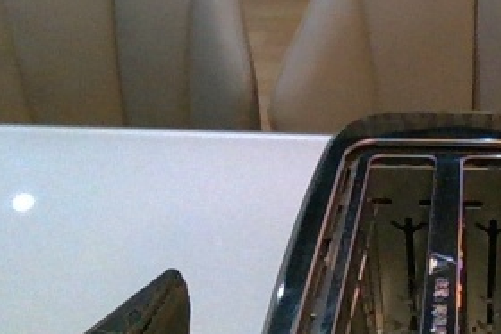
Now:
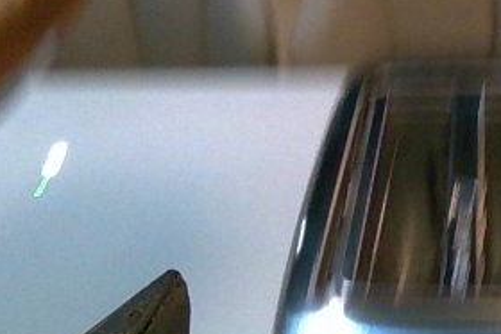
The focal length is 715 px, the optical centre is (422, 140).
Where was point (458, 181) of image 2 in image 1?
[437, 244]
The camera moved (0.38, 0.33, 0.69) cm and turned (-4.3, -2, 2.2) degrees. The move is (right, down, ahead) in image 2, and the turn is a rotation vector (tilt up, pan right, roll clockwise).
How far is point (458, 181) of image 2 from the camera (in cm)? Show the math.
In image 1: (437, 244)
Lens distortion: small
Corrected for the turn = (437, 244) rotated by (4.3, 2, -2.2) degrees = (465, 189)
Shift in y = 189 − 181 = 8 px, too small to triangulate
Estimated depth ≈ 31.6 cm
